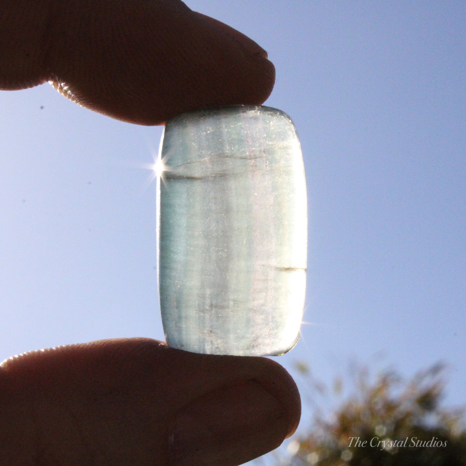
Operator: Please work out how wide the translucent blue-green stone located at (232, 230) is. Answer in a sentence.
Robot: From the image, the width of the translucent blue-green stone located at (232, 230) is estimated at 2.0 cm.
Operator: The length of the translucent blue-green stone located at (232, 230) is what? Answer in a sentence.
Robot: In real life, the translucent blue-green stone located at (232, 230) is about 3.3 cm long.
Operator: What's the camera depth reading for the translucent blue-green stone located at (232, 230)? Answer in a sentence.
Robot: From the lens, the translucent blue-green stone located at (232, 230) is about 9.7 cm away.
